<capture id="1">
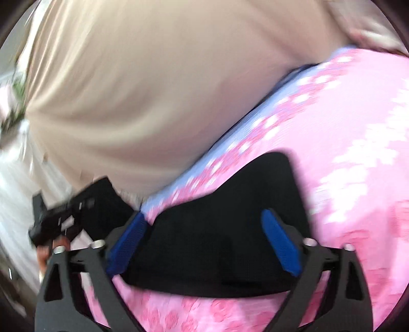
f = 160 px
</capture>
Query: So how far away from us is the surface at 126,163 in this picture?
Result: About 61.0 centimeters.
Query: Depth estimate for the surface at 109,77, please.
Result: 36.1 centimeters from the camera.
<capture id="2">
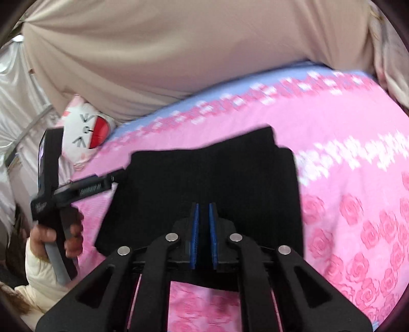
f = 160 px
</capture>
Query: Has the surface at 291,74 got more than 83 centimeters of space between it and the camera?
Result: nope
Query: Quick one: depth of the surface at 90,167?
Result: Its depth is about 63.4 centimeters.
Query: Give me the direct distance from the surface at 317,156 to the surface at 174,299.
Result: I'd say 27.5 centimeters.
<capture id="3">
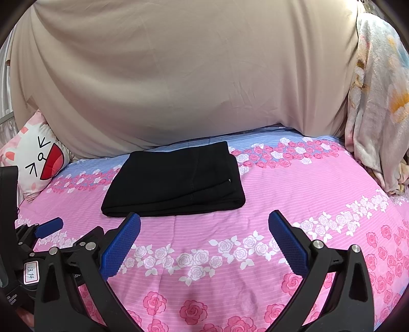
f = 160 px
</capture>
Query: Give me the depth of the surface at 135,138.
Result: I'd estimate 51.6 centimeters.
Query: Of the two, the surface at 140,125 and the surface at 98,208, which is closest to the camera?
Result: The surface at 98,208, I think.
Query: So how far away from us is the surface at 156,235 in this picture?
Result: The surface at 156,235 sits about 26.2 centimeters away.
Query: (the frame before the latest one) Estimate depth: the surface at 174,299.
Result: It's roughly 13.8 centimeters from the lens.
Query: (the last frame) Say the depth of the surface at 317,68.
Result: 32.1 centimeters or so.
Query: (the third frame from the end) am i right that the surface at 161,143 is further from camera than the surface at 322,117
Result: yep
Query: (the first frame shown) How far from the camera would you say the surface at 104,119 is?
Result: 45.9 centimeters or so.
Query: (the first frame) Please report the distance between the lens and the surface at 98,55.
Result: Its depth is about 31.2 centimeters.
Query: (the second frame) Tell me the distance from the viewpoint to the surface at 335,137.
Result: Maybe 19.8 centimeters.
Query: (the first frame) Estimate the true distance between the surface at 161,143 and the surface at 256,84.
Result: approx 35.3 centimeters
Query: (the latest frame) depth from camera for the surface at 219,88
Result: The surface at 219,88 sits about 38.1 centimeters away.
